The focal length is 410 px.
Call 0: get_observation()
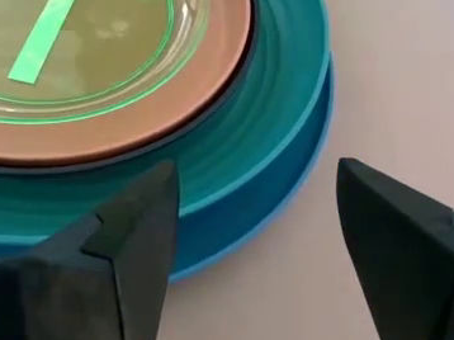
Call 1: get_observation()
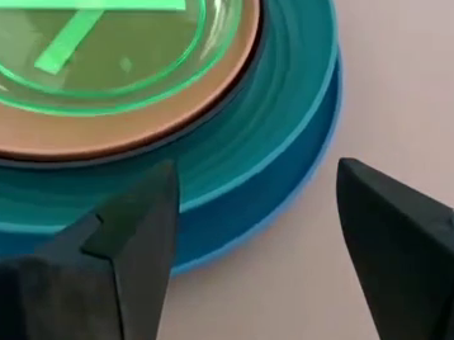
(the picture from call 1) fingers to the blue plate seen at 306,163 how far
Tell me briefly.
3.5 inches from the fingertips.
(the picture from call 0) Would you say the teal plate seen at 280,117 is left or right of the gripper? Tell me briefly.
Hmm, right.
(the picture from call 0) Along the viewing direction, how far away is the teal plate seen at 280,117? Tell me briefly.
Maybe 7.5 inches.
